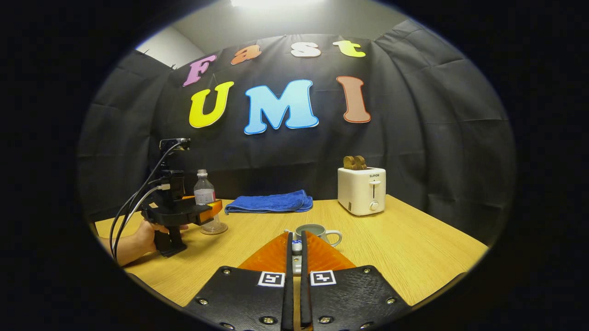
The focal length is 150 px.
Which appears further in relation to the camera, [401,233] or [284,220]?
[284,220]

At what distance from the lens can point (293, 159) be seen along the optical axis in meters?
0.635

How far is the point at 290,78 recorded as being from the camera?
0.613 m

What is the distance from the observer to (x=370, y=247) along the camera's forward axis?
0.245 metres

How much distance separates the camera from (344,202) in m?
0.503

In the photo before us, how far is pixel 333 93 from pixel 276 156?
0.448 meters

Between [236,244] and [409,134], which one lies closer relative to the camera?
[236,244]

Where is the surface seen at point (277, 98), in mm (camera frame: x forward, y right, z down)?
(618, -85, -379)

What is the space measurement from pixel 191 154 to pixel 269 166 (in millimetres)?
454

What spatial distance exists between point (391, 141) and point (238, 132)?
74.3cm

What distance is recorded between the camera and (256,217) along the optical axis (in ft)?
1.562

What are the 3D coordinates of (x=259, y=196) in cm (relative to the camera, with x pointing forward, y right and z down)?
(67.1, -17.0, 14.5)

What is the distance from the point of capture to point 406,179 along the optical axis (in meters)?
0.565

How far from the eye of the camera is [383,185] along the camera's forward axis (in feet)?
1.302

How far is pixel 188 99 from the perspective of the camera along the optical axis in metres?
0.627

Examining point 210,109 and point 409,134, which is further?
point 210,109

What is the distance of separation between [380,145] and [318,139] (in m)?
0.309

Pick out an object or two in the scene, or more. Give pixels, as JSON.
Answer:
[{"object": "open teapot", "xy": [317, 231]}, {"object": "small lid", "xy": [297, 247]}]
